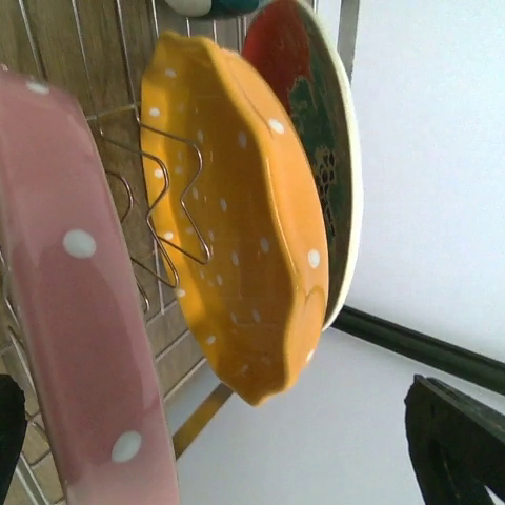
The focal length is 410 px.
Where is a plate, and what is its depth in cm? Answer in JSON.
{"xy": [277, 237], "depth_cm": 14.5}
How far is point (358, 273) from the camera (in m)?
0.60
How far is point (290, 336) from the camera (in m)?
0.16
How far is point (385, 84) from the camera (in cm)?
46.9
